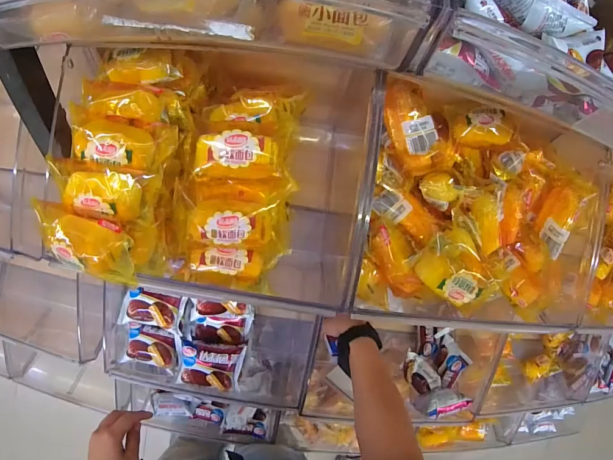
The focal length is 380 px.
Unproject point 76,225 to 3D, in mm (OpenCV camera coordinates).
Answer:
(-193, -4, 274)

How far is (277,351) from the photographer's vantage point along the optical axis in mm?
760

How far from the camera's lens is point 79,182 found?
28.1 centimetres

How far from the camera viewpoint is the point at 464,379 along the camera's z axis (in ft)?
2.055

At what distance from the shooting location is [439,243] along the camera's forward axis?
365mm

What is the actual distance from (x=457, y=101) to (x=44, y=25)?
457 mm

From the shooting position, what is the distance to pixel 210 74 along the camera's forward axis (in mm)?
390

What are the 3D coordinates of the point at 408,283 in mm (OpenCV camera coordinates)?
(113, 58, 404)

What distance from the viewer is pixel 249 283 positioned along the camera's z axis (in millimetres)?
371

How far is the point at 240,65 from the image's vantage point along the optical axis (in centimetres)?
39.3

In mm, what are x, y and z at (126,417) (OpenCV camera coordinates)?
(-204, 219, 359)

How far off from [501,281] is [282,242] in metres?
0.264

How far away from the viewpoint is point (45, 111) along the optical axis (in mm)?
278

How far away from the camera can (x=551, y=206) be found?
386 millimetres
